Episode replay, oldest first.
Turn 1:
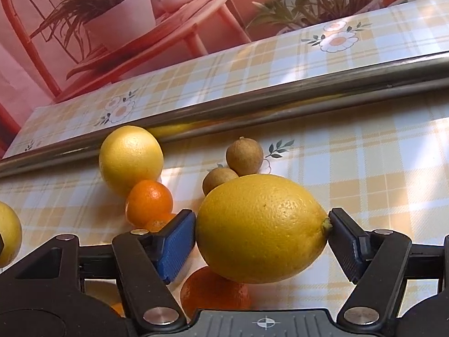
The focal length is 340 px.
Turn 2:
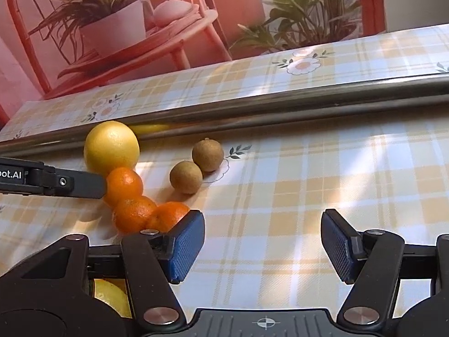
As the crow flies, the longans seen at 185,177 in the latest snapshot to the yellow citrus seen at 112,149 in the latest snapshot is 0.08m.
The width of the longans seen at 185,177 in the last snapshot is 0.03m.
